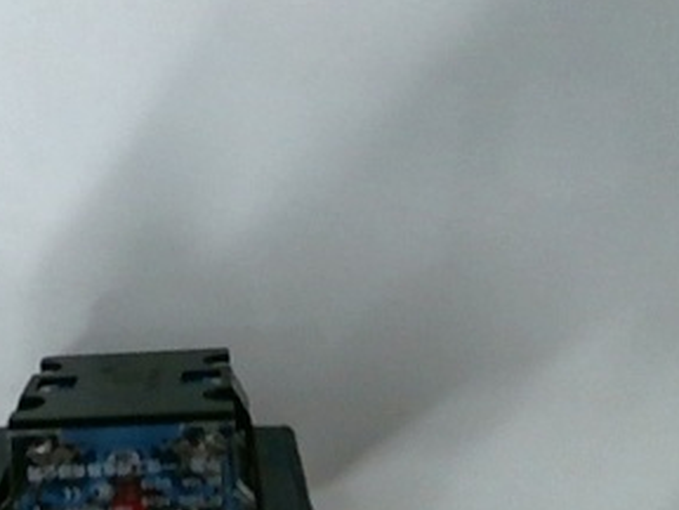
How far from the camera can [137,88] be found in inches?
6.06

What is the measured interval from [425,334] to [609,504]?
0.162 ft

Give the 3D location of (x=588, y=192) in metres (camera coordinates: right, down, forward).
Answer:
(0.043, -0.011, 0.166)

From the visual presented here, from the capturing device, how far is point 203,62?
15.3 centimetres

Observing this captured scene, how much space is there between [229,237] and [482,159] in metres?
0.046

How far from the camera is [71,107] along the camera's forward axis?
15.4cm

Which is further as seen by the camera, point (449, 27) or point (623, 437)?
point (623, 437)

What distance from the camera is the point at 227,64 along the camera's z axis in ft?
0.505

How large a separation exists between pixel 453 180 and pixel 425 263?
0.052 ft

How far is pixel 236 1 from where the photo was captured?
15.1 cm

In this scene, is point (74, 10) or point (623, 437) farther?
point (623, 437)

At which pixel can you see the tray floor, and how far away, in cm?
(383, 41), 15.5 cm

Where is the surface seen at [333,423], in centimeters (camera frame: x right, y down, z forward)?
(-0.2, 3.1, 17.7)

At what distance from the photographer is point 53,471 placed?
0.441 ft

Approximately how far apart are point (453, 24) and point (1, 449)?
10.3cm

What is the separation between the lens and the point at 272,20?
0.499ft

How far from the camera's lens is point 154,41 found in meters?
0.151
